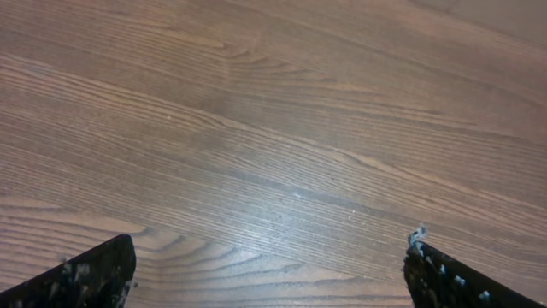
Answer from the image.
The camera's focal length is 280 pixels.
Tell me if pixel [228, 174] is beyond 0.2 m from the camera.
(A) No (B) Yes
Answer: B
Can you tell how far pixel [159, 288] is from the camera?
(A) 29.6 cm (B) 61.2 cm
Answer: A
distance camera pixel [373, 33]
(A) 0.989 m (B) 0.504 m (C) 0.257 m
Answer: B
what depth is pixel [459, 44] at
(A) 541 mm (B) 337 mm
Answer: A
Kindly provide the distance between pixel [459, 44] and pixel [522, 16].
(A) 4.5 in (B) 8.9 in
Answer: B
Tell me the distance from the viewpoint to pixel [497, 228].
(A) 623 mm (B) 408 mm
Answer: B
